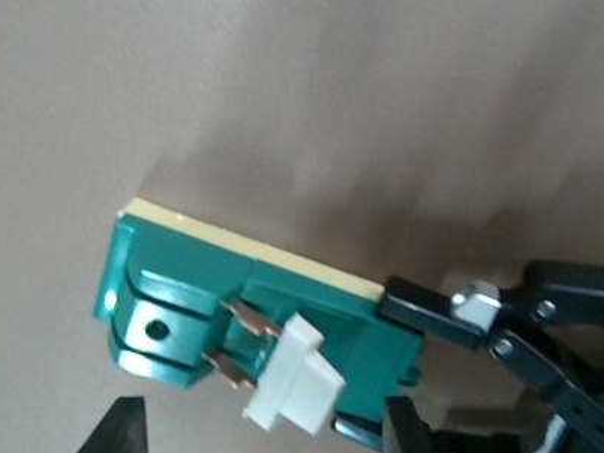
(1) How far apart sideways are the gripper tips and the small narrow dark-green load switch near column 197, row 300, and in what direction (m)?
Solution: 0.022 m left, approximately.
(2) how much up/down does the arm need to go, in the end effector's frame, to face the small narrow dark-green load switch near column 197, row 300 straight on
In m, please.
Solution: Looks like 0.030 m up.
